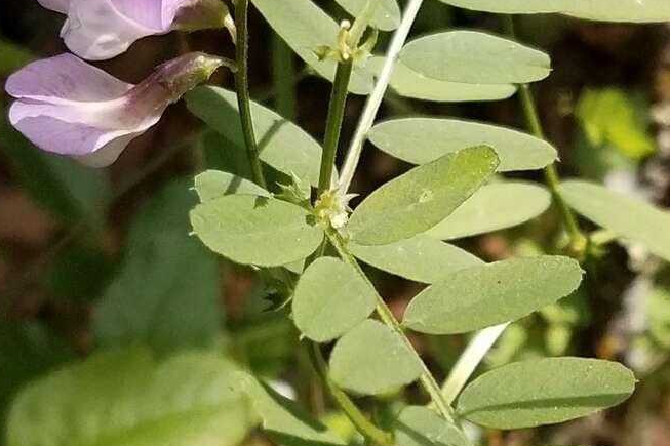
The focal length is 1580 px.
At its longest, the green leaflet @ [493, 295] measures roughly 19 mm.
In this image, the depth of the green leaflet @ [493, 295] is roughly 162 mm.
